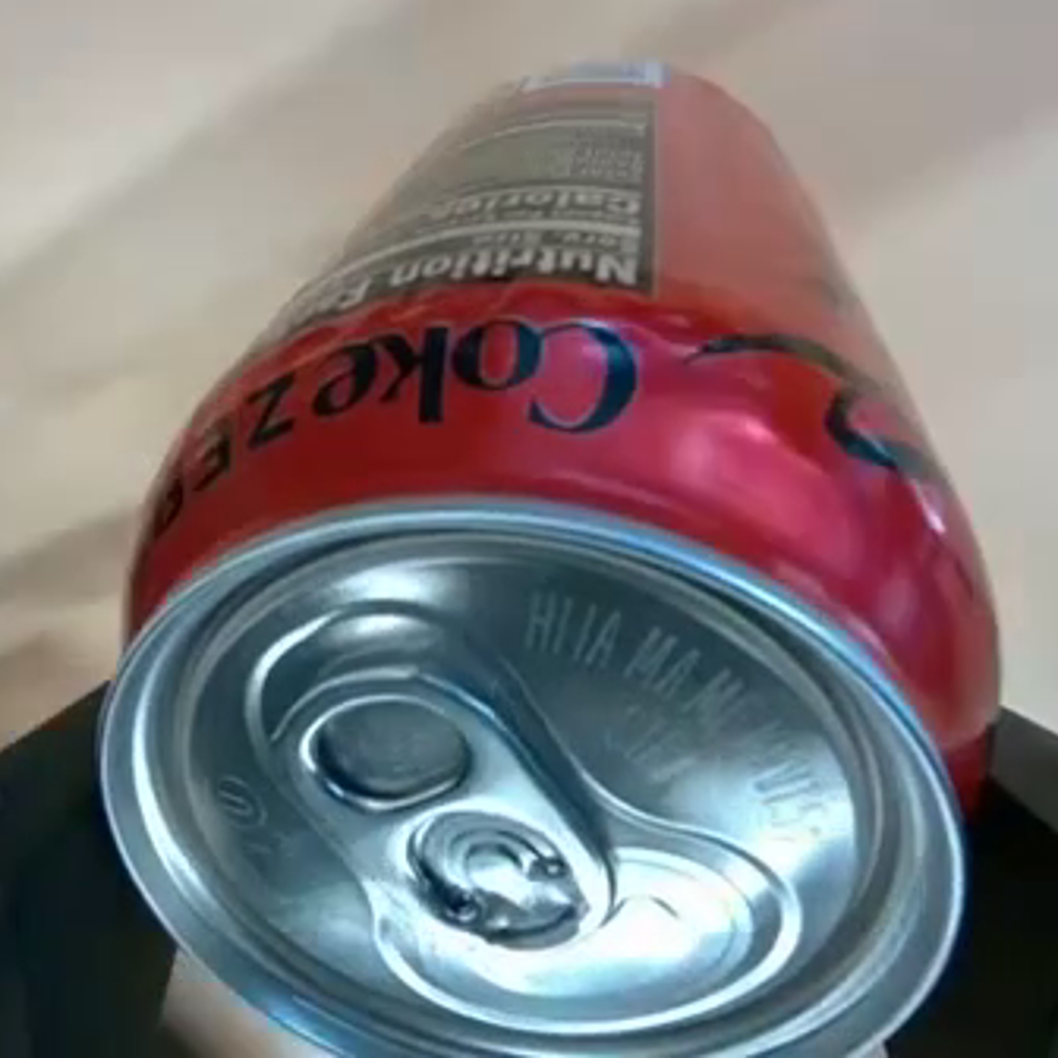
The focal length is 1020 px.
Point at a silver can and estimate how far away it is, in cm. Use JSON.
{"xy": [533, 801], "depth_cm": 6.8}
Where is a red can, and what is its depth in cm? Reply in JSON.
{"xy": [580, 338], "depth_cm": 6.4}
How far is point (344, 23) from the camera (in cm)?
19.5
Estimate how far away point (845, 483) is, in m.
0.062
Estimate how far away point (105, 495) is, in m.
0.245
